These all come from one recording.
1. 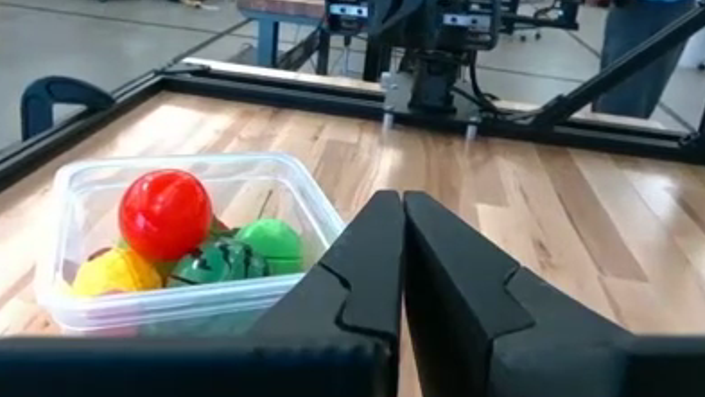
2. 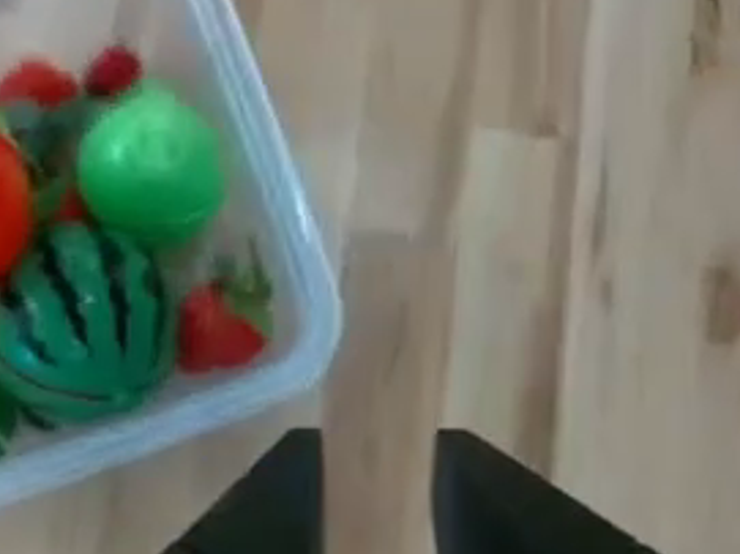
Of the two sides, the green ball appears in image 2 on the left.
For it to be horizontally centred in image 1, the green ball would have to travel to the right.
